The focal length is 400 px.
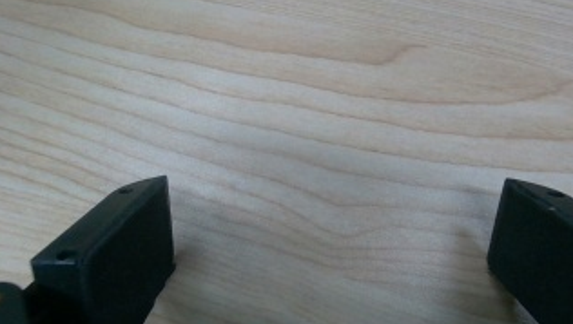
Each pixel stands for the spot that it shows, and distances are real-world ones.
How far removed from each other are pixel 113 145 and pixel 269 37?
0.064m

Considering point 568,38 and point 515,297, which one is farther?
point 568,38

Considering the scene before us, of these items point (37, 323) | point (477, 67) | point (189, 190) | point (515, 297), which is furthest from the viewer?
point (477, 67)

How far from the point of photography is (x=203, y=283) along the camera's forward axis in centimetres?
9.6

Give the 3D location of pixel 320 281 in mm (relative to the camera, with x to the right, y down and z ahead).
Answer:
(8, 30, 96)

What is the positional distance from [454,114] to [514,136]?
0.018 m

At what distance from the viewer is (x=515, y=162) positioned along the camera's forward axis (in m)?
0.112

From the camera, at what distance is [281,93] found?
12.7cm

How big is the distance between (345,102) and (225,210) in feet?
0.167

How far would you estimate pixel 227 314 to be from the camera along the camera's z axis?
0.303ft

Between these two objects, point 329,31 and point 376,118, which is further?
point 329,31

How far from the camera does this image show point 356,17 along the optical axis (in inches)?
5.71

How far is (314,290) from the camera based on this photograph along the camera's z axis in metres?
0.095

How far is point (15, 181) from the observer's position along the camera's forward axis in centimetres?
11.3

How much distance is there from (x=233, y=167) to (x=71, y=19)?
9.0 centimetres

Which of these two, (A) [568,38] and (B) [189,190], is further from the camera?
(A) [568,38]

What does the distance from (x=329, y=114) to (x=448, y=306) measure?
63mm

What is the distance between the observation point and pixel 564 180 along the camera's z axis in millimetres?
109

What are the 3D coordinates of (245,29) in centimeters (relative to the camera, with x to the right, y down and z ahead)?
(-1.4, -4.7, 14.3)

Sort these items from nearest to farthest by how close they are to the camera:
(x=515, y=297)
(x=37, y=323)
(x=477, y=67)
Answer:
(x=37, y=323), (x=515, y=297), (x=477, y=67)

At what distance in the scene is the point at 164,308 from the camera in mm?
93

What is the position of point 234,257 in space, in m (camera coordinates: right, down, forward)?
(-0.013, 0.025, 0.100)

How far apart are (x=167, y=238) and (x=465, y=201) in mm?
78
